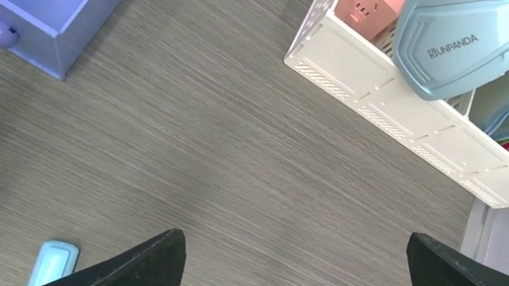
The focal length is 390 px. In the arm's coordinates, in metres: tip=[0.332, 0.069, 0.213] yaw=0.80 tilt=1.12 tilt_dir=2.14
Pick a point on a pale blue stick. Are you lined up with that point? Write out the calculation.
Pale blue stick: at (52, 260)
Where the gripper would land if lowered vertically: (197, 255)
Error right in the image ≈ -0.102 m
Error up in the image ≈ -0.007 m
Image right, in the arm's axes = (cos(yaw), sin(yaw)) = (cos(0.80), sin(0.80)) = (0.697, 0.717)
Image up, in the arm's axes = (-sin(yaw), cos(yaw)) = (-0.717, 0.697)
Move = error right · image right + error up · image up = -0.102 · (0.697, 0.717) + (-0.007) · (-0.717, 0.697) = (-0.066, -0.078) m
Goal = tip + move = (0.332, 0.069) + (-0.066, -0.078) = (0.266, -0.009) m
Length of the move = √((-0.066)² + (-0.078)²) = 0.102 m
Lined up (within 0.02 m)? 0.102 ≥ 0.02, so no
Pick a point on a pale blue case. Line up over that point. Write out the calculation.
Pale blue case: at (472, 26)
Where the gripper would land if lowered vertically: (197, 255)
Error right in the image ≈ 0.134 m
Error up in the image ≈ 0.146 m
Image right, in the arm's axes = (cos(yaw), sin(yaw)) = (cos(0.80), sin(0.80)) = (0.697, 0.717)
Image up, in the arm's axes = (-sin(yaw), cos(yaw)) = (-0.717, 0.697)
Move = error right · image right + error up · image up = 0.134 · (0.697, 0.717) + 0.146 · (-0.717, 0.697) = (-0.011, 0.198) m
Goal = tip + move = (0.332, 0.069) + (-0.011, 0.198) = (0.321, 0.267) m
Length of the move = √((-0.011)² + 0.198²) = 0.198 m
Already lined up (within 0.02 m)? 0.198 ≥ 0.02, so no
